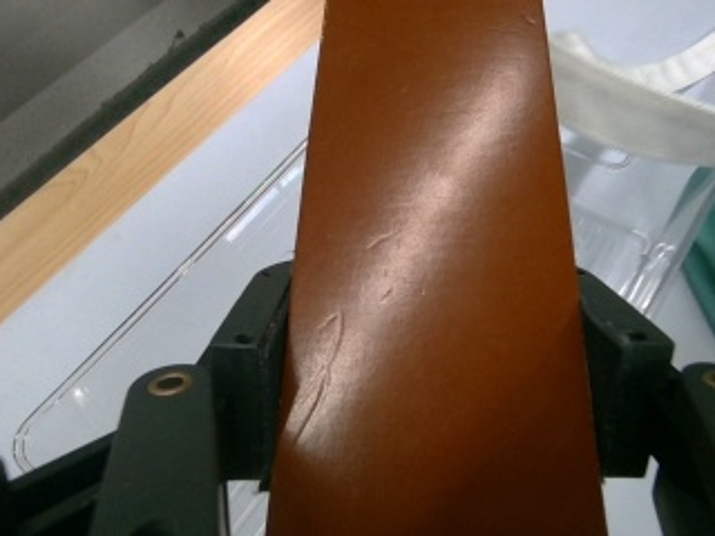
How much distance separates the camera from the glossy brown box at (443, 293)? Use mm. Maybe 82 mm.
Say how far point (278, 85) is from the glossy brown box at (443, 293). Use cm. ~30.7 cm
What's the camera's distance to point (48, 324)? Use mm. The camera is 276 mm from point (48, 324).
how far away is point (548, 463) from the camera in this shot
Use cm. About 7.2 cm from the camera.
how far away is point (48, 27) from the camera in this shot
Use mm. Roughly 1447 mm.
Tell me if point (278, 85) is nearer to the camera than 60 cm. Yes.
